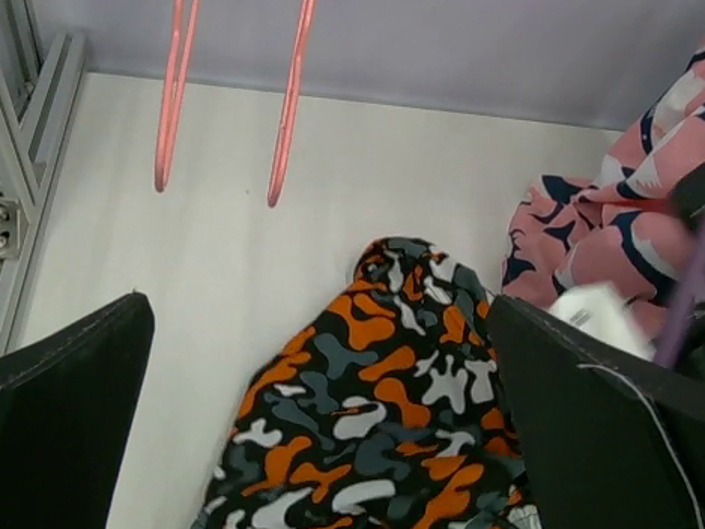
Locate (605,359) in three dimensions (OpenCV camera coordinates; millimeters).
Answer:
(43, 16, 102)

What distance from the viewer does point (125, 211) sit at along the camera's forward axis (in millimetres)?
611

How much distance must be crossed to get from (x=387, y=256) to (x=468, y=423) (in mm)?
167

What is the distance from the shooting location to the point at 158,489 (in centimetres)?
45.9

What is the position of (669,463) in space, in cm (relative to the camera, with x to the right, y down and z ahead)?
(4.0, 2.5, 7.6)

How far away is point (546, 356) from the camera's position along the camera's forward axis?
0.117m

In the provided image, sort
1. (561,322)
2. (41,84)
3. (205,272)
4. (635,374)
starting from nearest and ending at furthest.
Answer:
(635,374) < (561,322) < (205,272) < (41,84)

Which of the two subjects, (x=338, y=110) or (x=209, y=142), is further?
(x=338, y=110)

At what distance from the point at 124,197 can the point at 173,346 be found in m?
0.191

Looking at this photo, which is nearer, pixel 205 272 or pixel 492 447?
pixel 492 447

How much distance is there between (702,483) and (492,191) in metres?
0.696

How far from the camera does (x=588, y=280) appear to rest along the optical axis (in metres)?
0.493

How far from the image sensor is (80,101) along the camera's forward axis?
0.695 meters

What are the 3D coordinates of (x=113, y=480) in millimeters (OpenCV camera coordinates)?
(-51, 46, 124)

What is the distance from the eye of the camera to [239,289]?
1.912 ft

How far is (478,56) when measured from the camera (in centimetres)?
78.9

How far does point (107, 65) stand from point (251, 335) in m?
0.449

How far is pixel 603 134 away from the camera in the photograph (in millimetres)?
866

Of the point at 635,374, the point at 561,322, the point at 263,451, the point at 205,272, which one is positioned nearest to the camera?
the point at 635,374

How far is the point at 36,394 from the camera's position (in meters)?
0.090

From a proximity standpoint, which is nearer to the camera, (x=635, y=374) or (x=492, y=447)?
(x=635, y=374)

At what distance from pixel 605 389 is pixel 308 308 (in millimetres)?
500

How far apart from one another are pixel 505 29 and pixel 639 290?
0.449 meters
